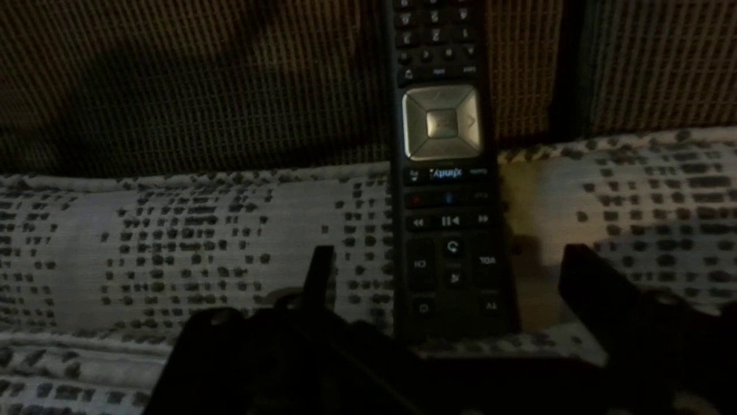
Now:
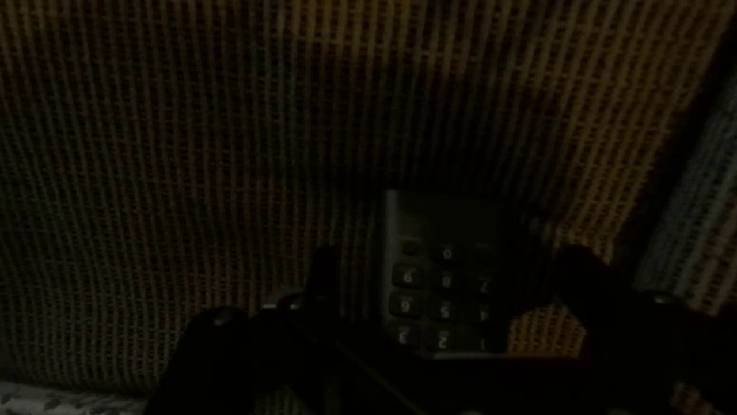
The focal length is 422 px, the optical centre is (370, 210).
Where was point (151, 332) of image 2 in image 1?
[227, 123]
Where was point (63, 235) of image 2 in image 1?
[148, 53]
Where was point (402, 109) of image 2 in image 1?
out of view
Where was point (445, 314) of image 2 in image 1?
[436, 17]
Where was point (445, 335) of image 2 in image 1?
[438, 30]
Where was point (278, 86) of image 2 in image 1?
out of view
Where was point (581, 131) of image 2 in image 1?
out of view
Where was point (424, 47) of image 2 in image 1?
out of view
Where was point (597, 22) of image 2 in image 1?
out of view
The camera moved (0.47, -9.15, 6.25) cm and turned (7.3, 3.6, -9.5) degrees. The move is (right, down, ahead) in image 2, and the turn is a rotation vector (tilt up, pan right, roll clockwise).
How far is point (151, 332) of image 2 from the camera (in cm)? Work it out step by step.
In image 1: (227, 123)
Lens distortion: small
Corrected for the turn = (227, 123) rotated by (-7.3, -3.6, 9.5) degrees = (212, 152)
Disparity in y = 152 - 332 = -180 px
Pixels from centre = 152 - 210 = -58 px
Depth = (focal length * move down - pixels from centre * move ahead) / disparity = (422 * (-9.15) - (-58) * 6.25) / (-180) = (-3861.3 - (-362.5)) / (-180) = -3498.8 / (-180) = 19.4 cm
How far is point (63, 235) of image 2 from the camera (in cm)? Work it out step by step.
In image 1: (148, 53)
Lens distortion: small
Corrected for the turn = (148, 53) rotated by (-7.3, -3.6, 9.5) degrees = (149, 72)
Disparity in y = 72 - 235 = -163 px
Pixels from centre = 72 - 210 = -138 px
Depth = (focal length * move down - pixels from centre * move ahead) / disparity = (422 * (-9.15) - (-138) * 6.25) / (-163) = (-3861.3 - (-862.5)) / (-163) = -2998.8 / (-163) = 18.4 cm
